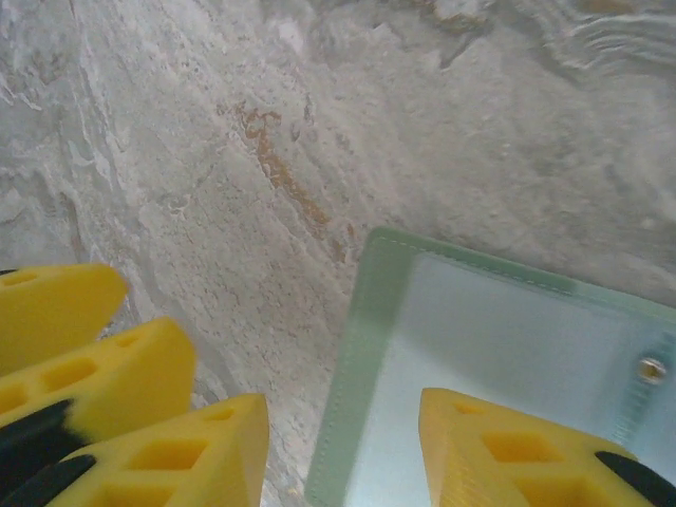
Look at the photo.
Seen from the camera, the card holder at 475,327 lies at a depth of 0.129 m.
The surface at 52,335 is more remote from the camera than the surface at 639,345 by 0.040 m.
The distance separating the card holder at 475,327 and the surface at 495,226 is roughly 0.032 m.
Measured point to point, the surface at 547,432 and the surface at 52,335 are 0.157 m apart.
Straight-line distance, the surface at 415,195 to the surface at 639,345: 0.075 m.
